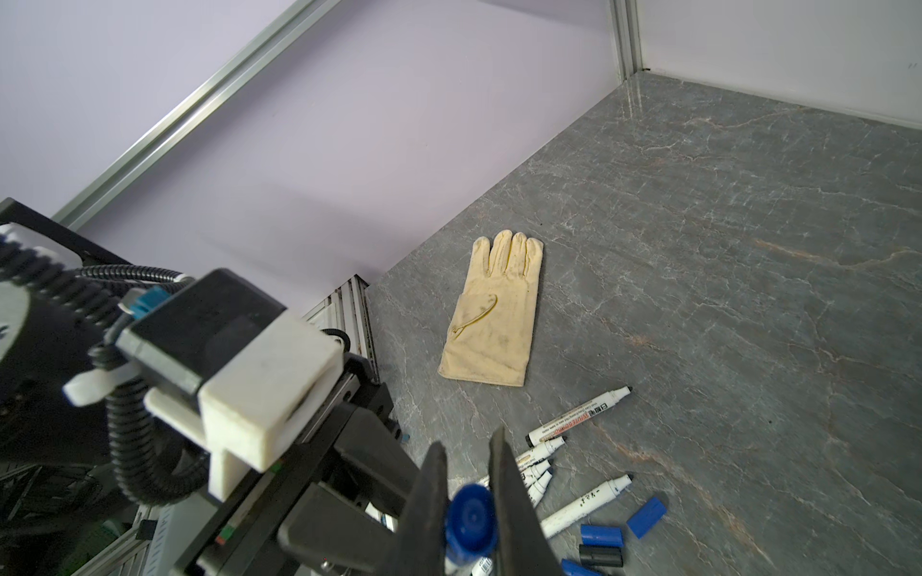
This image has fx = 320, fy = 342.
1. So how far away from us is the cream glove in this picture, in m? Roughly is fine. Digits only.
0.46
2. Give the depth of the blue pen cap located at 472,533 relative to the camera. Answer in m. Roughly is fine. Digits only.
0.07
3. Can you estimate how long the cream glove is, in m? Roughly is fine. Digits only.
0.24
